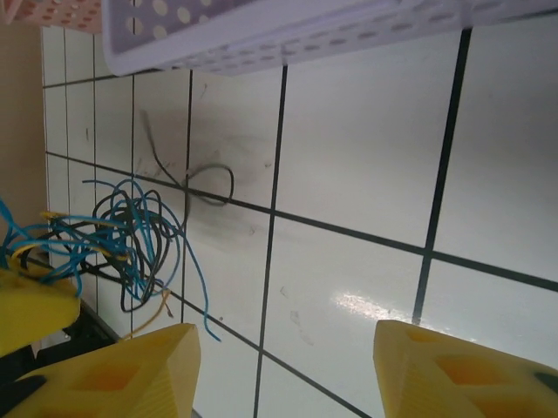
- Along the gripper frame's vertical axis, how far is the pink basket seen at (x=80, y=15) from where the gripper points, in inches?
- up by 3.8 inches
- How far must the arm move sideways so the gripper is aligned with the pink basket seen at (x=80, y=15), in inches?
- left by 7.7 inches
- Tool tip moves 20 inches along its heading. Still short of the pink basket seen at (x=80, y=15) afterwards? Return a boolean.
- false
